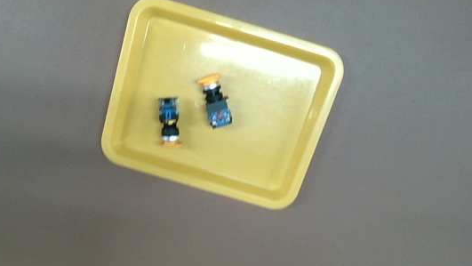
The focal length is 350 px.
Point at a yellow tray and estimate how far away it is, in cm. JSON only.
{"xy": [281, 79], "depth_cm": 54.1}
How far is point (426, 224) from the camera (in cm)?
58.0
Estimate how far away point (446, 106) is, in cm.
53.1
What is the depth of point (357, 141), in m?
0.555
